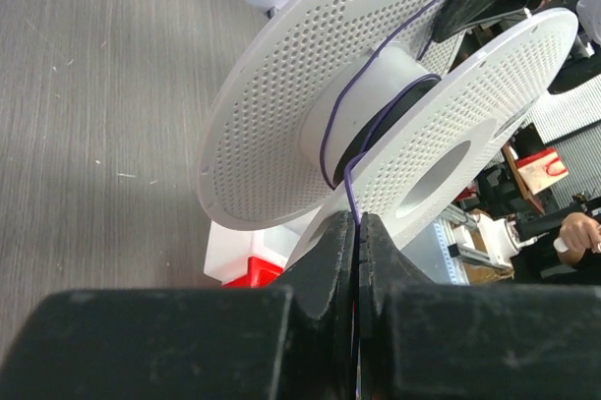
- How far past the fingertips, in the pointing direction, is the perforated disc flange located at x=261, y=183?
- 51 millimetres
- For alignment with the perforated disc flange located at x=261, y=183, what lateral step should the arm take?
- left 49 millimetres
